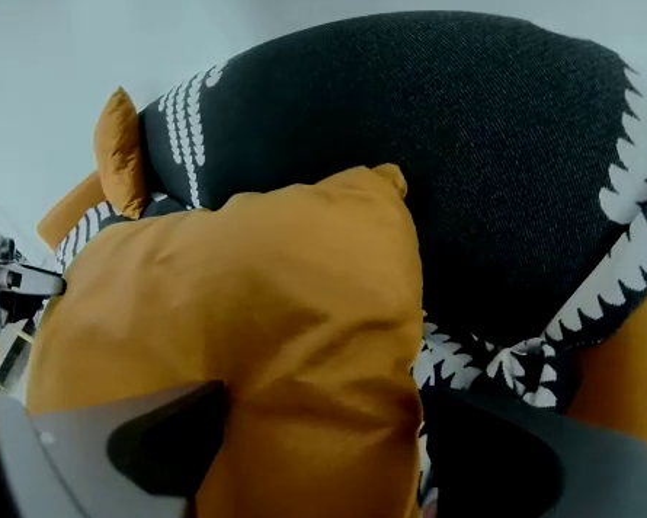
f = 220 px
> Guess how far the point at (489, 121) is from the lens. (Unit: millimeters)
113 millimeters
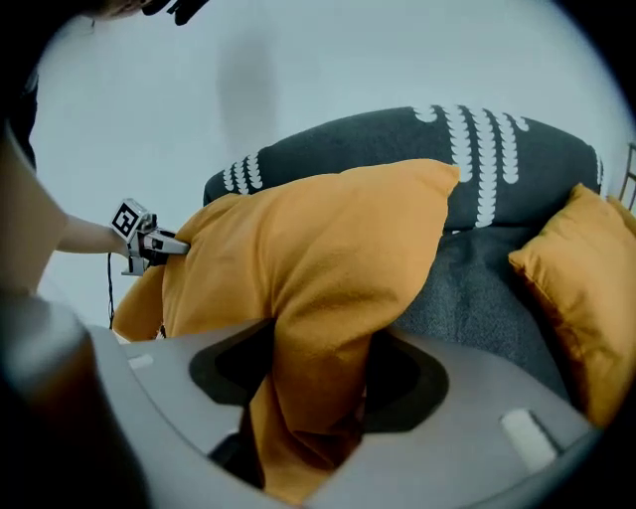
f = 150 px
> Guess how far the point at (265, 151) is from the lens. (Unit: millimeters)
364 millimeters
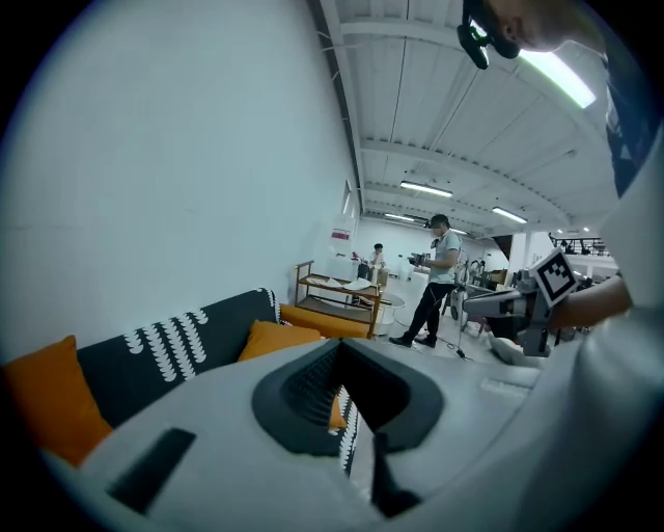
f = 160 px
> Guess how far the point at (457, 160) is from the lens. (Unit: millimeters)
1904 millimeters
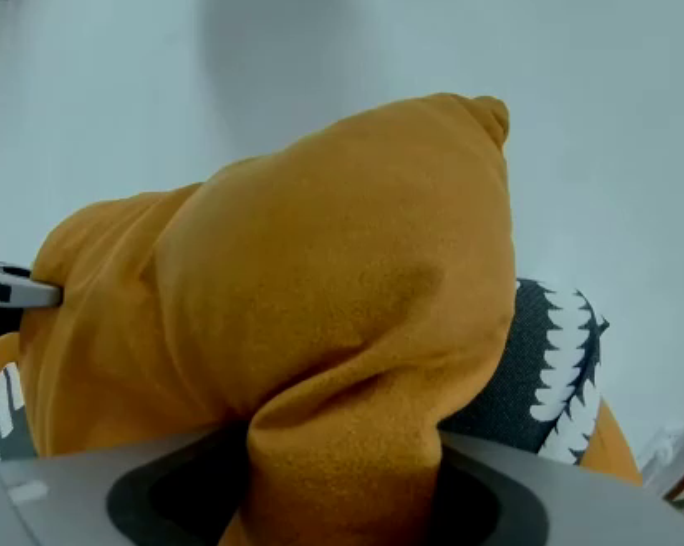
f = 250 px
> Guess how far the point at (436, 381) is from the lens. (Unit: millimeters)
62 millimeters
